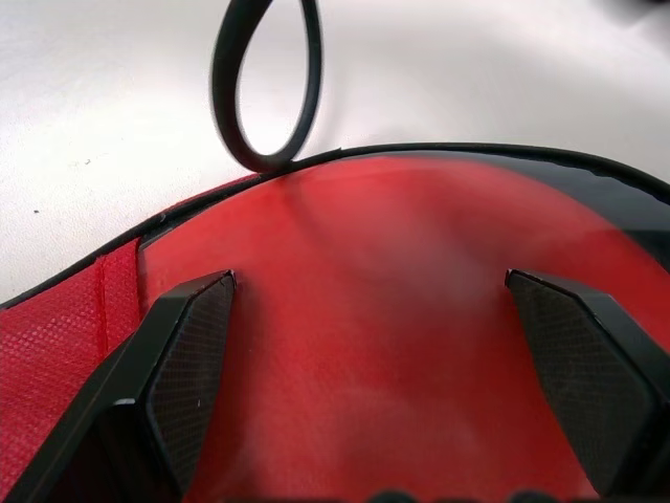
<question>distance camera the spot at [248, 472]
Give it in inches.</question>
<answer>about 3.2 inches</answer>
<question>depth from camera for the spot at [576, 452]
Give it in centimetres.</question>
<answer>about 7.5 centimetres</answer>
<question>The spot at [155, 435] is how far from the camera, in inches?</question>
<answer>about 2.4 inches</answer>
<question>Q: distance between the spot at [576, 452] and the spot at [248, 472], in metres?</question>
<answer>about 0.061 metres</answer>
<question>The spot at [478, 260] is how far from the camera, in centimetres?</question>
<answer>about 10.8 centimetres</answer>
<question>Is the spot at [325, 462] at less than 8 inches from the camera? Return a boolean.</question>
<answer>true</answer>
